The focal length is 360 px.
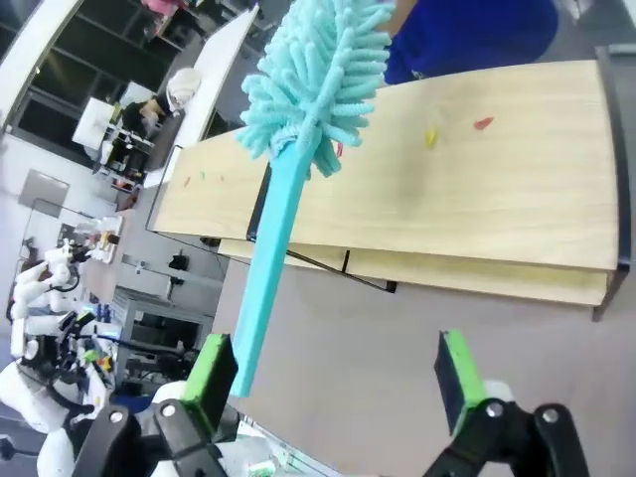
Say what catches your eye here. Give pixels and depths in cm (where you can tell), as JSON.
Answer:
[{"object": "duster", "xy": [285, 195]}, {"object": "shelves", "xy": [477, 188], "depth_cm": 28.6}]

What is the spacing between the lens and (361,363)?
699mm

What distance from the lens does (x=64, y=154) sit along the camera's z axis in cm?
463.1

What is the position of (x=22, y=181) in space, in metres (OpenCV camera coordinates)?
(-4.625, -0.995, 4.195)

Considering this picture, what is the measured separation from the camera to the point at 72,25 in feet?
13.11

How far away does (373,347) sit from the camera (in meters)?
0.69

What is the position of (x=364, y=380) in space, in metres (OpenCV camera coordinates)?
(0.092, 0.271, 0.683)

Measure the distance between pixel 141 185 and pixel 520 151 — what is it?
16.384ft

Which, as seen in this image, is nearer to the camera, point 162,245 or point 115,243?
point 115,243

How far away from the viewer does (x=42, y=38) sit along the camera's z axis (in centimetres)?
363.2

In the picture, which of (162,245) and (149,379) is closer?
(149,379)

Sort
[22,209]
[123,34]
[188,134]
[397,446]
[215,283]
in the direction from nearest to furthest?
[397,446] → [188,134] → [215,283] → [22,209] → [123,34]

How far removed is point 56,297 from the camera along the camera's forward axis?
2137 mm

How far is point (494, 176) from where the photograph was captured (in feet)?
0.91

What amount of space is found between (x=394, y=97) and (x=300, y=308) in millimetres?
584

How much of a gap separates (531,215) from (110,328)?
232.7 centimetres

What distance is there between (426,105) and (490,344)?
40.9 centimetres

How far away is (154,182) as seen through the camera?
5.986 feet
